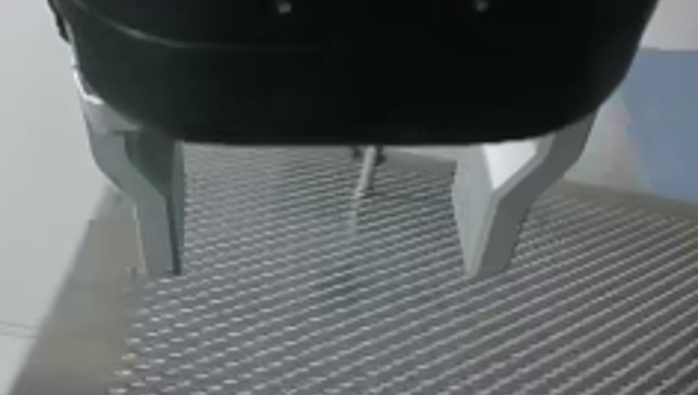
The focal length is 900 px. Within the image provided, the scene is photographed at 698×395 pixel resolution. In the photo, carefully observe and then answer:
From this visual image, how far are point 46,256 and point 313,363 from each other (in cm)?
116.2

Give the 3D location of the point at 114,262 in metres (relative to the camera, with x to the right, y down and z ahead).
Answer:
(-0.184, 0.051, 0.695)

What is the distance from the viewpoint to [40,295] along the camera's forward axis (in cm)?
168.6

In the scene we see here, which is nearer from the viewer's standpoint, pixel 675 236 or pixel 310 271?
pixel 310 271

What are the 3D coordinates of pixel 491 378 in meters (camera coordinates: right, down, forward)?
(0.103, 0.132, 0.668)

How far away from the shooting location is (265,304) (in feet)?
2.260

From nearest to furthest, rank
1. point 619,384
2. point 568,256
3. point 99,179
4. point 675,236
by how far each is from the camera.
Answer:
point 619,384 → point 568,256 → point 675,236 → point 99,179

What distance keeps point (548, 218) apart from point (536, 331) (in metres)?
0.266

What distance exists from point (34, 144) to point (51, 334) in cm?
106.1

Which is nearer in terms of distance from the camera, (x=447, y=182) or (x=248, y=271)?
(x=248, y=271)

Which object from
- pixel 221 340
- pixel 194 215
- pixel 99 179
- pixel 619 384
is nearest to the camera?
pixel 221 340

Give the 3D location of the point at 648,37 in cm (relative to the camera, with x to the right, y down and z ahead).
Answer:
(54.4, -29.2, 173.5)

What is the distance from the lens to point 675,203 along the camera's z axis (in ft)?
3.751

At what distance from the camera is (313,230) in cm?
83.7

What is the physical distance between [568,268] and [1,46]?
1.051m

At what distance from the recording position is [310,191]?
923 mm

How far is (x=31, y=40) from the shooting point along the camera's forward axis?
1.489 metres

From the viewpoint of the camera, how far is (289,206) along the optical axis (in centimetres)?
87.3

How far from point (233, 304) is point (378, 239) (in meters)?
0.213

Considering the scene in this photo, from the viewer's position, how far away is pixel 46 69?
1511 mm

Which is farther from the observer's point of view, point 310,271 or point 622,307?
point 622,307

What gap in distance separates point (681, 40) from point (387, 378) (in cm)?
131.2

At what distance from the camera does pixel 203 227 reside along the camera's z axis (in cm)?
78.7
